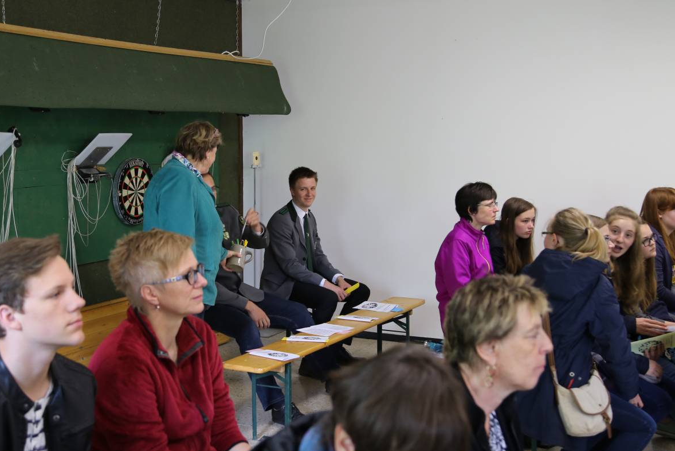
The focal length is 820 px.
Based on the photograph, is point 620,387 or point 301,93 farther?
point 301,93

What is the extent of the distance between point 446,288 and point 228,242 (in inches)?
54.2

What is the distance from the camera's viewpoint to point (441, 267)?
201 inches

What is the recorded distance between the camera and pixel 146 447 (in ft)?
7.12

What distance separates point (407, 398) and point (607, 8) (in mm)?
5299

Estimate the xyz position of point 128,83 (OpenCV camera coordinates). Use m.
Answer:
(-1.32, -0.89, 5.09)

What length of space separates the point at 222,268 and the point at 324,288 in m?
0.94

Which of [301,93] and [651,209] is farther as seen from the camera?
[301,93]

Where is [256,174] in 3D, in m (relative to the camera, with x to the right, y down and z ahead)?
(-0.71, -0.45, 7.22)

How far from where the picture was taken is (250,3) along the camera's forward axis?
7.00m

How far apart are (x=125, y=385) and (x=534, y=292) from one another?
1.11 metres

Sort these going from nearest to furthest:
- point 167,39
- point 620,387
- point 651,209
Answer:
point 620,387
point 651,209
point 167,39

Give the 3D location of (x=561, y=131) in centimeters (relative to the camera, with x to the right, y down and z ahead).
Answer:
(166, -70, 616)

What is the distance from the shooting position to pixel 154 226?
433 centimetres

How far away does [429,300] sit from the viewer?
21.9 feet

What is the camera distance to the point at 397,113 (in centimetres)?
666

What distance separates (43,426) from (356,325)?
3.14 metres

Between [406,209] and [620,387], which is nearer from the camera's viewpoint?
[620,387]

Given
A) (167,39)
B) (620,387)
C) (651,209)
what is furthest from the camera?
(167,39)

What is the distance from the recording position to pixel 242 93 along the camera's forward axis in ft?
20.4

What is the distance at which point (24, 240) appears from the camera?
1966mm

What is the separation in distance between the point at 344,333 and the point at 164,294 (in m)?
2.49

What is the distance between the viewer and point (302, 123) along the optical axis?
276 inches
